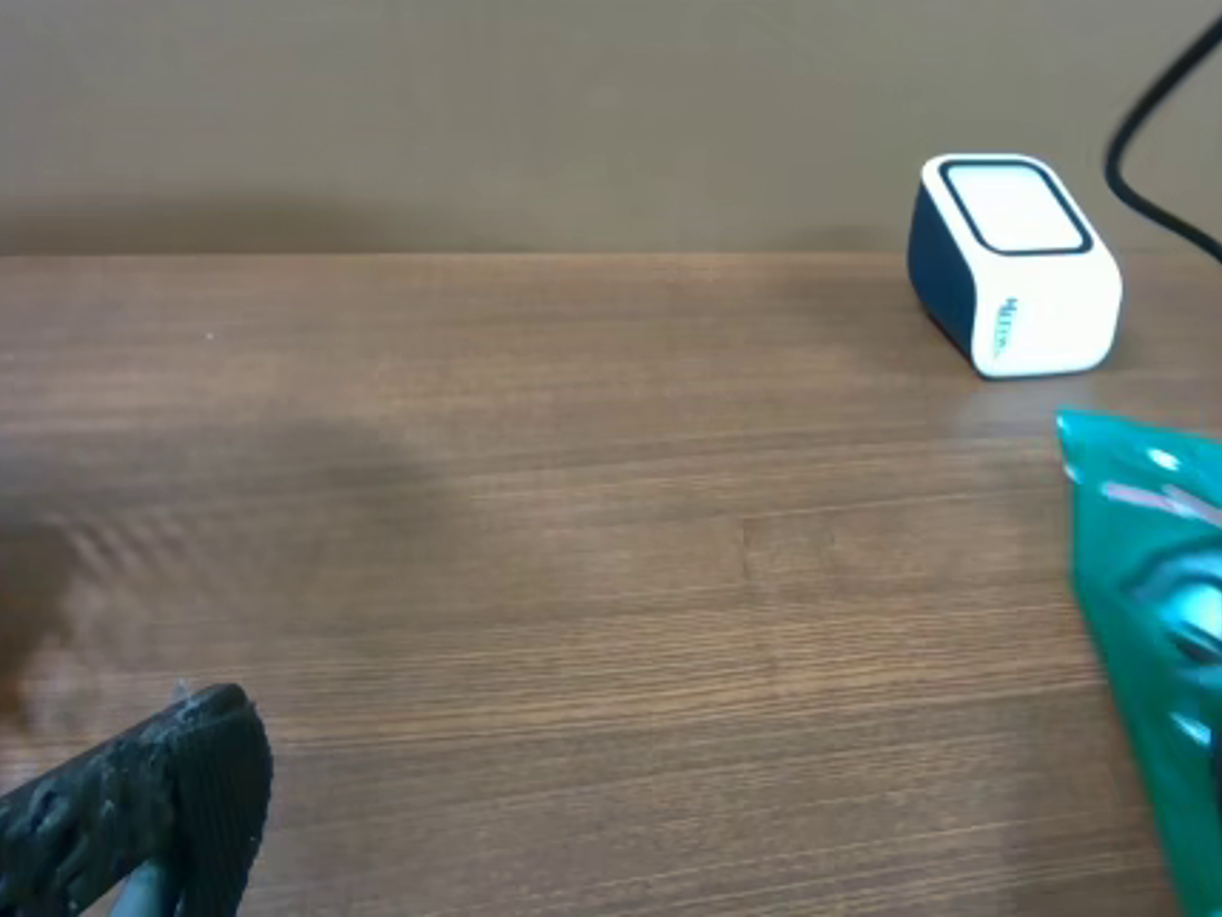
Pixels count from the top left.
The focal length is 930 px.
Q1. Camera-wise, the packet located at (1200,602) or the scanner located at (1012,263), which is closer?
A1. the packet

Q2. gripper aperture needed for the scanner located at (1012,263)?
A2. around 11.6 cm

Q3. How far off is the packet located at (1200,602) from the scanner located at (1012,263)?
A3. around 20.0 cm

